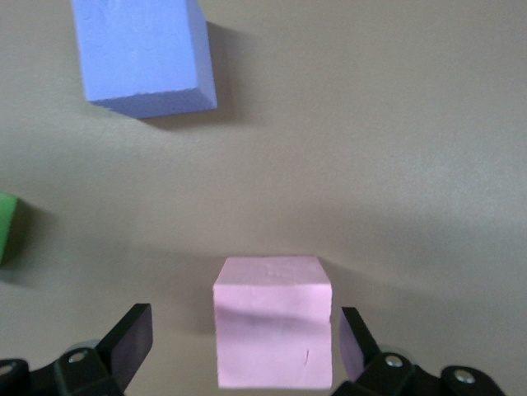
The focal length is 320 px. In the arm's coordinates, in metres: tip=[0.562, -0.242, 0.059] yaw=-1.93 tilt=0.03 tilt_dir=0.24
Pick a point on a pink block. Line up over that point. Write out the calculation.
Pink block: pixel (273, 320)
Where the gripper would land: (246, 320)
Offset right in the picture ≈ 0.014 m
Offset up in the picture ≈ 0.000 m
Picture right, in the arm's axes = (cos(yaw), sin(yaw)) = (cos(-1.93), sin(-1.93)) = (-0.352, -0.936)
Picture up, in the arm's axes = (-sin(yaw), cos(yaw)) = (0.936, -0.352)
Move = offset right × picture right + offset up × picture up = 0.014 × (-0.352, -0.936) + 0.000 × (0.936, -0.352) = (-0.005, -0.013) m
Target = tip + move = (0.562, -0.242) + (-0.005, -0.013) = (0.557, -0.255) m
Distance to move = √((-0.005)² + (-0.013)²) = 0.014 m
Lined up already (within 0.02 m)? 0.014 < 0.02, so yes
